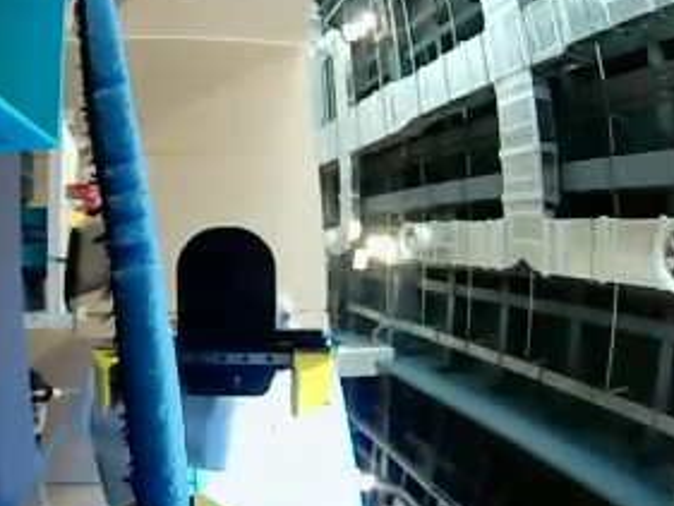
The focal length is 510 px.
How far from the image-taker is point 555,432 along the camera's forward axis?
16.133 ft

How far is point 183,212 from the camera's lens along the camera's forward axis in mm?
2352

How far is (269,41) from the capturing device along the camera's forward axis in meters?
2.678

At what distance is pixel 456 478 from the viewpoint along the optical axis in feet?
20.294

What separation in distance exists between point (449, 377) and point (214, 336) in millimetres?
6433

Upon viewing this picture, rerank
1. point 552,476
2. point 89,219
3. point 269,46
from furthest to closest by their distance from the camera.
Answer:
point 552,476, point 269,46, point 89,219

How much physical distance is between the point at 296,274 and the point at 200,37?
1379 millimetres

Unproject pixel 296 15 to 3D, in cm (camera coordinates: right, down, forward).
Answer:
(-14.7, -129.7, 257.6)

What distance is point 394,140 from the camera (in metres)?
7.276

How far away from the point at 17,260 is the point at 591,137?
17.561ft

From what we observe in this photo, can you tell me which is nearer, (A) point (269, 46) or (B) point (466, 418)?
(A) point (269, 46)

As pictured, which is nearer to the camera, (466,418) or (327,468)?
(327,468)

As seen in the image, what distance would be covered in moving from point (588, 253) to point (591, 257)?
0.170 feet

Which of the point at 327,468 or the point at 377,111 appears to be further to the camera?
the point at 377,111

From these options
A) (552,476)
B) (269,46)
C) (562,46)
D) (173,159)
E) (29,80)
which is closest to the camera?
(29,80)

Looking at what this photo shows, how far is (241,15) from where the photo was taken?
8.128 ft

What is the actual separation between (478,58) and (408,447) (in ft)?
17.269

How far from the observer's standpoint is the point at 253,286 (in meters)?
0.329

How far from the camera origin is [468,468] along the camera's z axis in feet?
19.812

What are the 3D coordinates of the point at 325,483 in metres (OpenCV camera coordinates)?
(-0.009, 0.894, 1.861)

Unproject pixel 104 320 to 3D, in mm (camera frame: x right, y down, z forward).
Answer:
(-1076, 310, 2171)

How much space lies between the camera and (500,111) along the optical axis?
541.3cm

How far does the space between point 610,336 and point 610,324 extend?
0.122m
